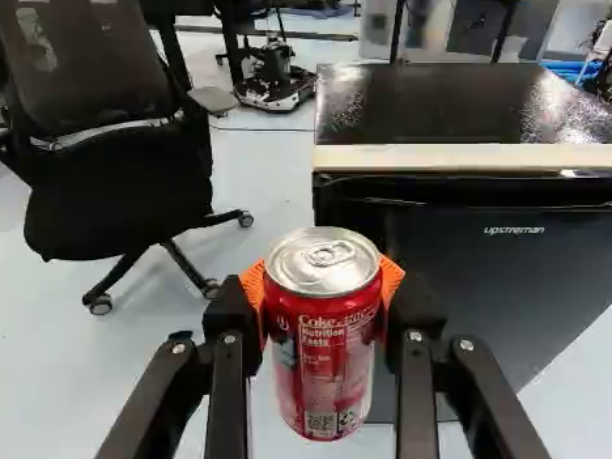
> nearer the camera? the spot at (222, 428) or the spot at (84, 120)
the spot at (222, 428)
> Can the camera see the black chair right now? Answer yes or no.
yes
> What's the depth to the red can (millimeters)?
147 mm
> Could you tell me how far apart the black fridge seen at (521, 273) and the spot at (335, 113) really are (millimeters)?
341 mm
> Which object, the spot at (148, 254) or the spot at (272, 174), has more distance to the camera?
the spot at (272, 174)
